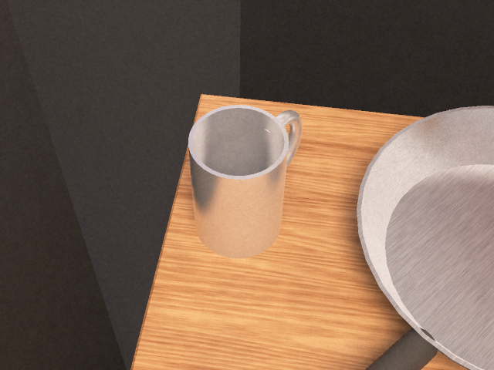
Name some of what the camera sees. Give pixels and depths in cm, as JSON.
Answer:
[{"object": "mug", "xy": [241, 200], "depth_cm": 43.0}]

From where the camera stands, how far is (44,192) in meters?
0.688

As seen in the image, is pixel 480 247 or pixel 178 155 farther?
pixel 178 155

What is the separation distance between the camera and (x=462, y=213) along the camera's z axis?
0.509m

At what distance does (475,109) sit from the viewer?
52.2 centimetres

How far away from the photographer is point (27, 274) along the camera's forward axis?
2.189 feet

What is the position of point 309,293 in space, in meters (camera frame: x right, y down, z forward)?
(0.045, 0.077, 0.468)

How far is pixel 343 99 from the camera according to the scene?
103.3cm

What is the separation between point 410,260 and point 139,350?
0.204 metres

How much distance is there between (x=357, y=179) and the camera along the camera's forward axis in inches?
21.00

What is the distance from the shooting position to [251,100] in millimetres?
589

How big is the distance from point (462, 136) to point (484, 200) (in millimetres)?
54

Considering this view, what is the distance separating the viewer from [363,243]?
0.442 metres

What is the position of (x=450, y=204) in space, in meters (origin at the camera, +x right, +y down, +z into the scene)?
(0.159, 0.015, 0.514)

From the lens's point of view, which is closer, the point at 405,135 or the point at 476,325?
the point at 476,325

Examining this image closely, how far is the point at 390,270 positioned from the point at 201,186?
0.153 m

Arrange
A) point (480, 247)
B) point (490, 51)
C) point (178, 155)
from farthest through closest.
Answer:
point (178, 155) → point (490, 51) → point (480, 247)

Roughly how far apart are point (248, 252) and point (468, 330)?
0.161 meters
